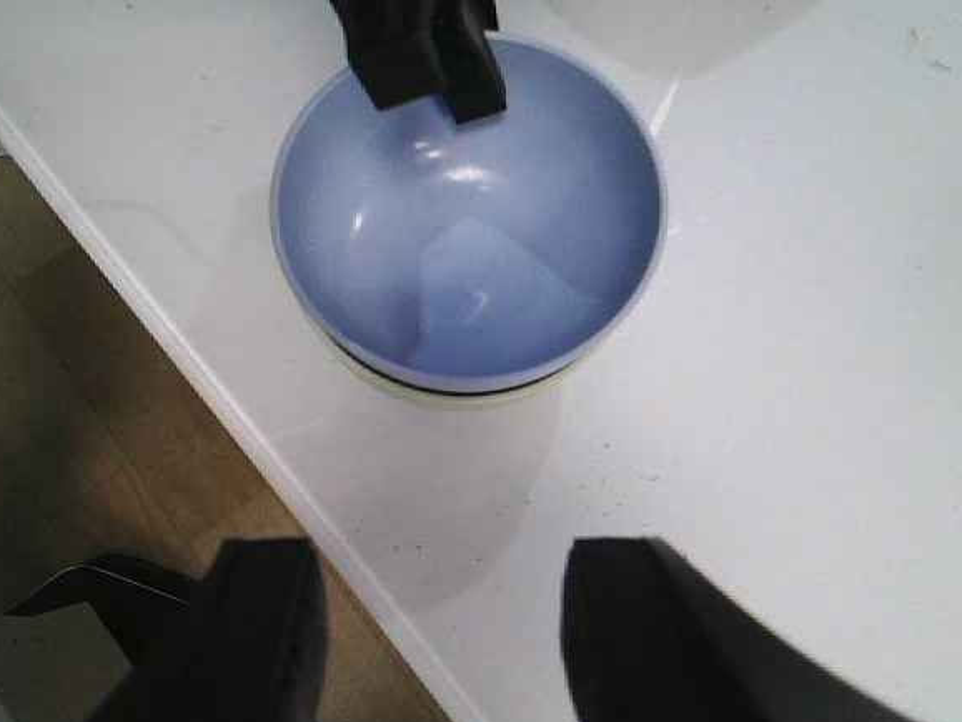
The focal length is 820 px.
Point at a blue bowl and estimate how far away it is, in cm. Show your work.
Pixel: (468, 257)
Opposite edges: (443, 105), (509, 387)
Size in pixels = sqrt((509 - 443)^2 + (387 - 105)^2) = 290 px
Actual size: about 11.8 cm
Depth = focal length * actual size / size in pixels = 820 * 11.8 / 290 = 33.4 cm
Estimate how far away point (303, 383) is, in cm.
36.5
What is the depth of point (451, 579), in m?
0.34
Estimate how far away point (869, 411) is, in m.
0.37
